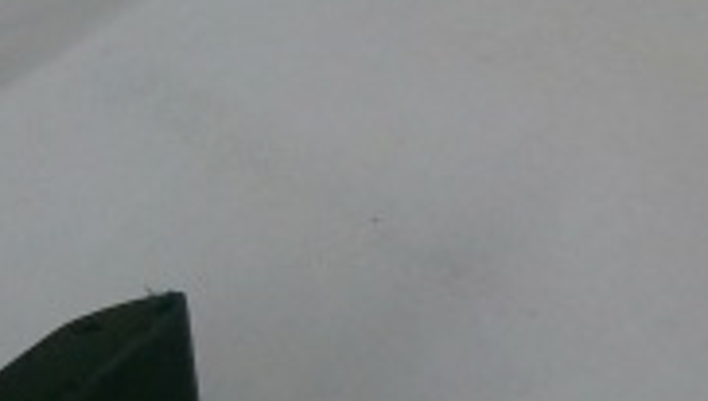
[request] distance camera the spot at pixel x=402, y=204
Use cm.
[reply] The spot at pixel x=402, y=204 is at a depth of 15.8 centimetres.
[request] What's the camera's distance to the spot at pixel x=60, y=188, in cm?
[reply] In camera coordinates, the spot at pixel x=60, y=188 has a depth of 16.0 centimetres.
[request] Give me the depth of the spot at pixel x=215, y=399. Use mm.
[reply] The spot at pixel x=215, y=399 is at a depth of 133 millimetres.
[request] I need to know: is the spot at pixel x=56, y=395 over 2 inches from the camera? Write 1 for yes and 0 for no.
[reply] 1
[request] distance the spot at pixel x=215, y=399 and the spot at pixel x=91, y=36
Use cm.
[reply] Between the spot at pixel x=215, y=399 and the spot at pixel x=91, y=36, the distance is 8.8 centimetres.
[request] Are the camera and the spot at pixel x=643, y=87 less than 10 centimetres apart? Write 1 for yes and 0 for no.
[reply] 0
